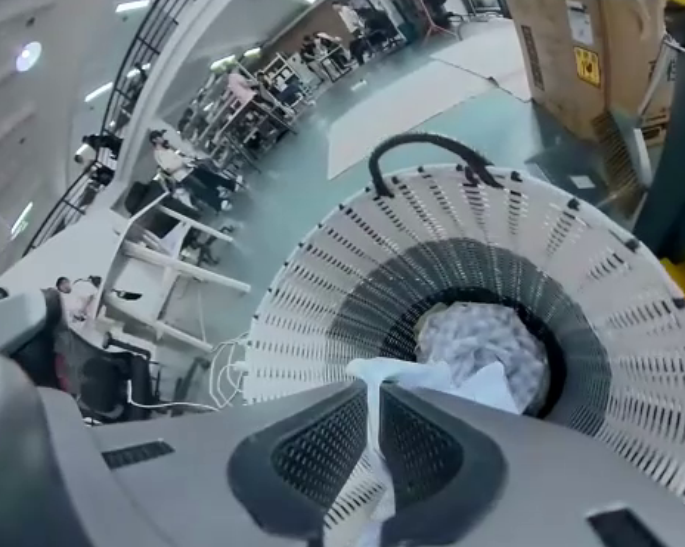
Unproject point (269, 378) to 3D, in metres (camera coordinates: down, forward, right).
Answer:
(0.151, 0.307, -0.109)

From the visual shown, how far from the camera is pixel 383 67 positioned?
6.826ft

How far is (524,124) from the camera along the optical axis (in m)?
0.566

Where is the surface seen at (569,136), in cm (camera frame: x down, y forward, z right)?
(-45.4, 43.0, 71.2)

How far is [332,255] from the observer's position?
1.096 ft

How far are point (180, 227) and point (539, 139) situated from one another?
255.4 cm

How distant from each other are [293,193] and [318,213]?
1.804ft

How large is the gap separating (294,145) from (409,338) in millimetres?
2718

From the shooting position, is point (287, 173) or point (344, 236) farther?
point (287, 173)

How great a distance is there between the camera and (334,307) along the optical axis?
396mm

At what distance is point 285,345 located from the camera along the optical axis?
0.344m

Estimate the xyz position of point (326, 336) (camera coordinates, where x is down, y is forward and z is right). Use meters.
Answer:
(0.114, 0.396, -0.029)

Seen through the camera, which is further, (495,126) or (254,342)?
(495,126)

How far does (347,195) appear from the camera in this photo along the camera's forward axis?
3.595ft

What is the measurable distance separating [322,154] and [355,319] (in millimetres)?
1621

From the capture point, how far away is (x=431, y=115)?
952 millimetres

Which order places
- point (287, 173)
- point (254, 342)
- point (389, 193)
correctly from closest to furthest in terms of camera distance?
point (389, 193)
point (254, 342)
point (287, 173)

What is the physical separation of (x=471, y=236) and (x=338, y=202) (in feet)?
3.079

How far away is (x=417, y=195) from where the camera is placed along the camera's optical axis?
23.6cm

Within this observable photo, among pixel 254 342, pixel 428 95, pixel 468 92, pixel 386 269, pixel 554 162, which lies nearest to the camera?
pixel 254 342

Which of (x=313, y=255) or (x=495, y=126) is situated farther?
(x=495, y=126)

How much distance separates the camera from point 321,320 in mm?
388

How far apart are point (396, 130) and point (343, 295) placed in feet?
3.732
